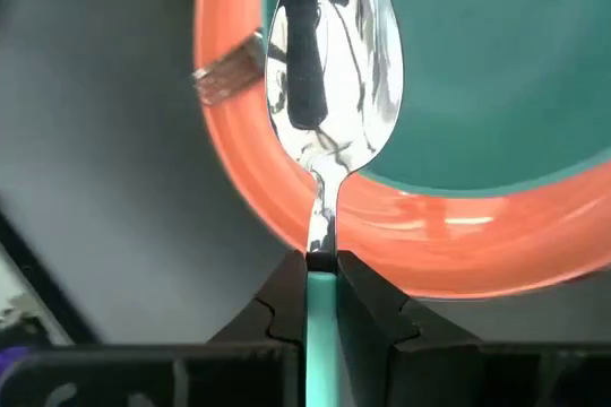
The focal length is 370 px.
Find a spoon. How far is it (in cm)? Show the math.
Location: (334, 61)
Endpoints: (277, 135), (389, 135)
Span in pixels = 389 - 277 = 112 px
Actual span ≈ 3.1 cm
Distance = focal length × actual span / span in pixels = 370 × 3.1 / 112 = 10.2 cm
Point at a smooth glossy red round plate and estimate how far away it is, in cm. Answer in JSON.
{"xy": [505, 244], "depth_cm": 17.9}
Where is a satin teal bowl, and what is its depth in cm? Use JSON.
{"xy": [525, 107], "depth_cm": 14.2}
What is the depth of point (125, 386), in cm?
3.6
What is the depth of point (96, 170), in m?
0.35
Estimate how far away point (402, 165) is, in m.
0.15
